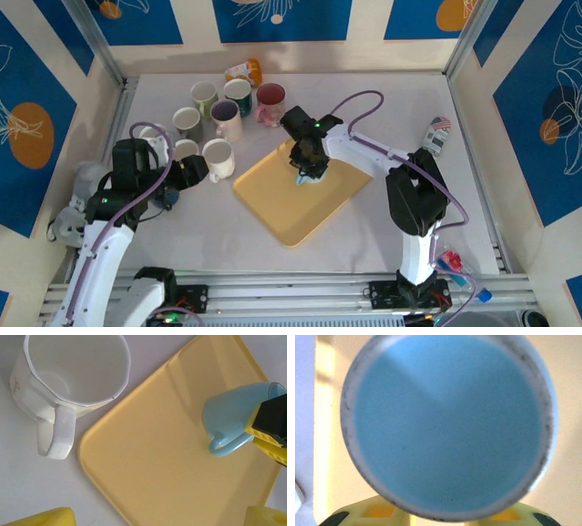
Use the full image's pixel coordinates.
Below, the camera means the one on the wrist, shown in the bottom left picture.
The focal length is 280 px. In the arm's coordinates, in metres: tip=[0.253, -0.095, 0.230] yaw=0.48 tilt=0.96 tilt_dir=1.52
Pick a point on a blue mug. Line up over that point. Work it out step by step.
Blue mug: pixel (237, 413)
Spot straight below the gripper: (25, 517)
Error right in the picture ≈ 0.225 m
Error up in the picture ≈ 0.125 m
Picture right, in the arm's axes = (cos(yaw), sin(yaw)) = (cos(0.48), sin(0.48)) = (0.887, 0.462)
Picture up, in the arm's axes = (-sin(yaw), cos(yaw)) = (-0.462, 0.887)
Move = error right × picture right + error up × picture up = 0.225 × (0.887, 0.462) + 0.125 × (-0.462, 0.887) = (0.142, 0.215) m
New position = tip + move = (0.253, -0.095) + (0.142, 0.215) = (0.395, 0.120) m
Length of the move = √(0.142² + 0.215²) = 0.258 m
Lined up before moving (within 0.02 m)? 0.258 ≥ 0.02, so no
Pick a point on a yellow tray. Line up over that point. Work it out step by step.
Yellow tray: pixel (155, 482)
Spot straight below the gripper: (25, 517)
Error right in the picture ≈ 0.144 m
Error up in the picture ≈ 0.041 m
Picture right, in the arm's axes = (cos(yaw), sin(yaw)) = (cos(0.48), sin(0.48)) = (0.887, 0.462)
Picture up, in the arm's axes = (-sin(yaw), cos(yaw)) = (-0.462, 0.887)
Move = error right × picture right + error up × picture up = 0.144 × (0.887, 0.462) + 0.041 × (-0.462, 0.887) = (0.109, 0.103) m
New position = tip + move = (0.253, -0.095) + (0.109, 0.103) = (0.362, 0.008) m
Length of the move = √(0.109² + 0.103²) = 0.150 m
Lined up before moving (within 0.02 m)? 0.150 ≥ 0.02, so no
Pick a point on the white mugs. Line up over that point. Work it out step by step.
White mugs: pixel (72, 362)
Spot straight below the gripper: (25, 517)
Error right in the picture ≈ 0.016 m
Error up in the picture ≈ 0.145 m
Picture right, in the arm's axes = (cos(yaw), sin(yaw)) = (cos(0.48), sin(0.48)) = (0.887, 0.462)
Picture up, in the arm's axes = (-sin(yaw), cos(yaw)) = (-0.462, 0.887)
Move = error right × picture right + error up × picture up = 0.016 × (0.887, 0.462) + 0.145 × (-0.462, 0.887) = (-0.053, 0.136) m
New position = tip + move = (0.253, -0.095) + (-0.053, 0.136) = (0.200, 0.041) m
Length of the move = √((-0.053)² + 0.136²) = 0.146 m
Lined up before moving (within 0.02 m)? 0.146 ≥ 0.02, so no
